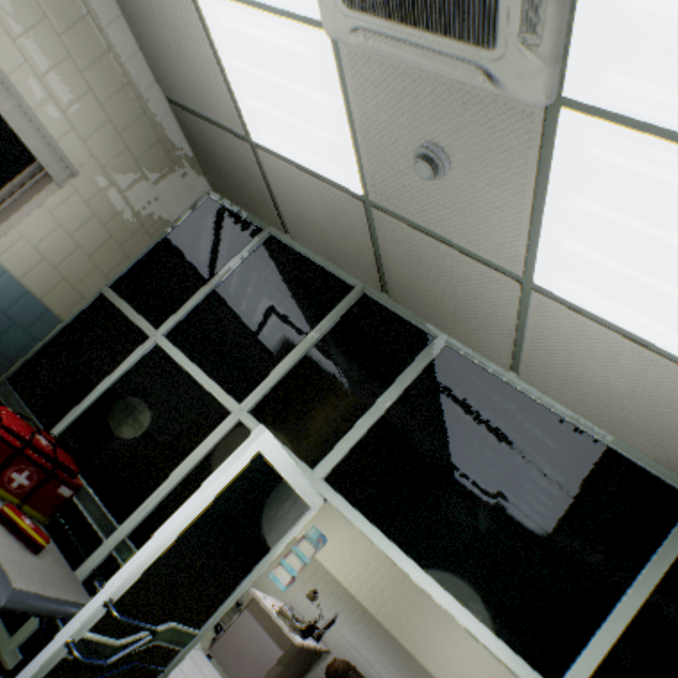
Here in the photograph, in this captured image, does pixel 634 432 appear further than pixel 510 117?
Yes

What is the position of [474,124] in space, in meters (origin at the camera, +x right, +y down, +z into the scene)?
(0.50, -0.81, 2.25)

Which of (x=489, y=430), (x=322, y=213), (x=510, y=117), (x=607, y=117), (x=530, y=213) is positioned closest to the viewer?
(x=607, y=117)

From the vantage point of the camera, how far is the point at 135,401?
4.00m

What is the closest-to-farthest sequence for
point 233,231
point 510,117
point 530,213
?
point 510,117, point 530,213, point 233,231

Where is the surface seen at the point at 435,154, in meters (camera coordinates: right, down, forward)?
(0.39, -0.77, 2.46)

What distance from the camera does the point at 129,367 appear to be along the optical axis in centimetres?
415

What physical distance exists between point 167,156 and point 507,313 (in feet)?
9.60

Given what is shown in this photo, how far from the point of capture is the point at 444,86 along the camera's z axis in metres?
2.21

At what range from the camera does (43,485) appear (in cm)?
308

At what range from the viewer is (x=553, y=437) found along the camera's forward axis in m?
3.35

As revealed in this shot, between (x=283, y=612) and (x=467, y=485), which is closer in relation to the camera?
(x=467, y=485)

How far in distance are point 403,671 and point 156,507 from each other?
5.49 metres

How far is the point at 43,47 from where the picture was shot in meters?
3.39

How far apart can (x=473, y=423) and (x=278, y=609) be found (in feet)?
15.2

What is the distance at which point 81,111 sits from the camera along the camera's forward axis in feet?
12.3

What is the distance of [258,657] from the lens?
620 cm

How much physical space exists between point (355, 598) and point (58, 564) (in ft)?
19.5

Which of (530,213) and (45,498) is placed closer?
(530,213)

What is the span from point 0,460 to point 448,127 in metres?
2.74

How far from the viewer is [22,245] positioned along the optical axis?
3907 mm

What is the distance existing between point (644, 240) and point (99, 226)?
3689 mm

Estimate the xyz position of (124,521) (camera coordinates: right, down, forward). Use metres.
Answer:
(-1.39, 1.18, 3.54)
